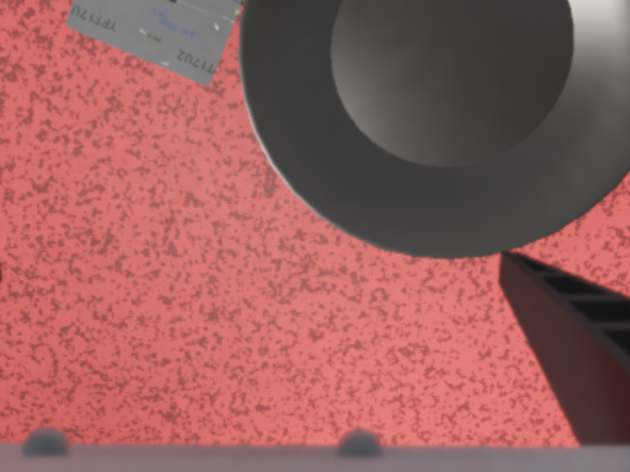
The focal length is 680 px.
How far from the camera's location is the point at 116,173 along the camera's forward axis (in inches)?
15.65

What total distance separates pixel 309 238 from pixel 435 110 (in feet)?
0.349

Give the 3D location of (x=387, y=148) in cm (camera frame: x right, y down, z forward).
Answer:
(4.1, -5.0, 38.9)

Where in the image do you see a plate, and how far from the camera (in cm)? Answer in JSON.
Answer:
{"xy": [462, 34], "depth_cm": 36.5}

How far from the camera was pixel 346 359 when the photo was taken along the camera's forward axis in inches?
17.53

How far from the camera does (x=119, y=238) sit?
41.3cm

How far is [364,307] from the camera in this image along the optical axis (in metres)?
0.432

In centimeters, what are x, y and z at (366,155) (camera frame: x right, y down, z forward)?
(2.9, -4.6, 38.8)

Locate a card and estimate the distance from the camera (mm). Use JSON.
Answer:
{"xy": [153, 9], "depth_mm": 362}

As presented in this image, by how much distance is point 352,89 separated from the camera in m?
0.376

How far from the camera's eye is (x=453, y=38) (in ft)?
1.201

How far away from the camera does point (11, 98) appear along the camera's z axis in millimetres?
380

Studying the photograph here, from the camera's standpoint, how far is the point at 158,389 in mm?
453
